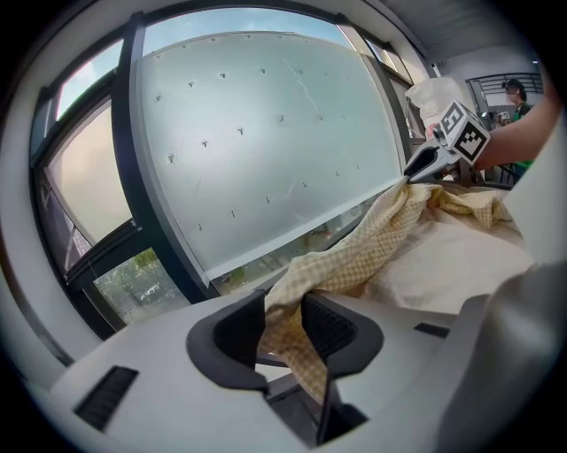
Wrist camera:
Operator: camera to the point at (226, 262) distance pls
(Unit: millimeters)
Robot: 569 millimeters.
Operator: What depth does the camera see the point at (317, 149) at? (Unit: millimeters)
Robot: 605 millimeters.
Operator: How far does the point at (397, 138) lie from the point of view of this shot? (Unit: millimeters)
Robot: 782 millimeters.
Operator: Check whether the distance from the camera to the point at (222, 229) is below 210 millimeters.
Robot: No.
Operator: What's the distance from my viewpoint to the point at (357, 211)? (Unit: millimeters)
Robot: 776 millimeters.
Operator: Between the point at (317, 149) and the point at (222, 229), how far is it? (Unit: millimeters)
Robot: 587 millimeters.
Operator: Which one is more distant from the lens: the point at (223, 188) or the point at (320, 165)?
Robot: The point at (320, 165).
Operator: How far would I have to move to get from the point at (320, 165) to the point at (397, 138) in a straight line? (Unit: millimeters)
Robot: 854 millimeters.
